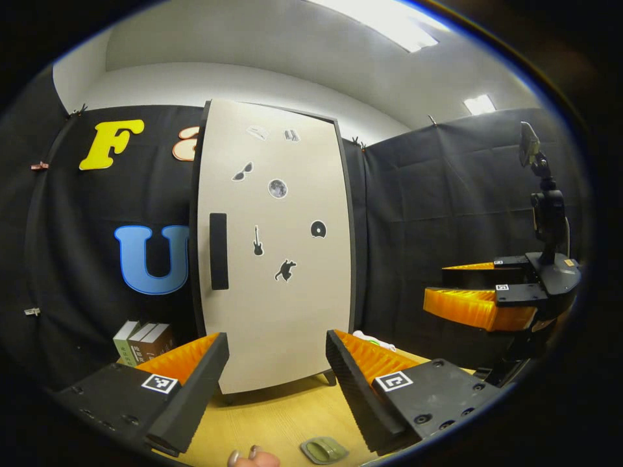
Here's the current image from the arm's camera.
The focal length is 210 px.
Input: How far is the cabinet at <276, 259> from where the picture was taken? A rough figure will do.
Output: Depth: 45 cm.
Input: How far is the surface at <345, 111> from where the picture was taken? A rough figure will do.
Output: Depth: 144 cm.
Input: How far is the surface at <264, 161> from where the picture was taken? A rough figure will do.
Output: Depth: 45 cm.
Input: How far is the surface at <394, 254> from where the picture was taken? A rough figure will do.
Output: Depth: 114 cm.
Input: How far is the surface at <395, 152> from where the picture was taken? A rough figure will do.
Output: Depth: 119 cm.
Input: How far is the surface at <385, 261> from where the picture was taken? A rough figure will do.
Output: Depth: 118 cm.
